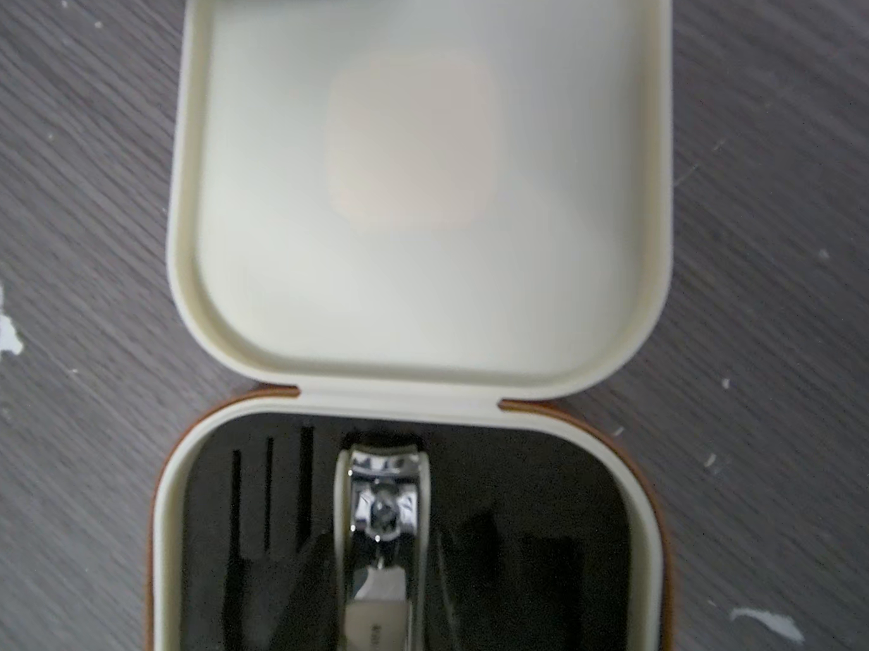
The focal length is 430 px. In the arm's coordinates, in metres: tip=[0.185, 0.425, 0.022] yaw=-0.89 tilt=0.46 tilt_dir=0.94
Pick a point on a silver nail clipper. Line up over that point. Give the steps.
Silver nail clipper: pixel (380, 504)
Where the gripper would land: (399, 550)
Error right in the picture: about -0.002 m
Error up in the picture: about 0.015 m
Picture right, in the arm's axes = (cos(yaw), sin(yaw)) = (cos(-0.89), sin(-0.89)) = (0.629, -0.777)
Picture up, in the arm's axes = (-sin(yaw), cos(yaw)) = (0.777, 0.629)
Move = error right * picture right + error up * picture up = -0.002 * (0.629, -0.777) + 0.015 * (0.777, 0.629) = (0.010, 0.011) m
Goal = tip + move = (0.185, 0.425) + (0.010, 0.011) = (0.195, 0.436) m
Length of the move = sqrt(0.010^2 + 0.011^2) = 0.015 m
Lined up to begin with (within 0.02 m)? 0.015 < 0.02, so yes
